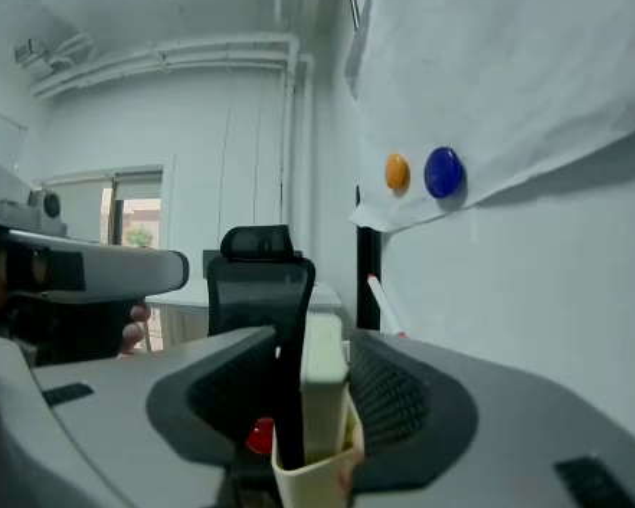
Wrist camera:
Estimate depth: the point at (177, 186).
1.69 m
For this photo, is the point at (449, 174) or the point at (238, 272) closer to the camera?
the point at (449, 174)
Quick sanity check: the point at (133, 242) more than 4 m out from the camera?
no
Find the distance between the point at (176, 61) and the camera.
1.34 m
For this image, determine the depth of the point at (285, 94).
1.71 m
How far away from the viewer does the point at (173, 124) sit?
1.63 m
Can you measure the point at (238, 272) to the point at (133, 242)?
1.78 m
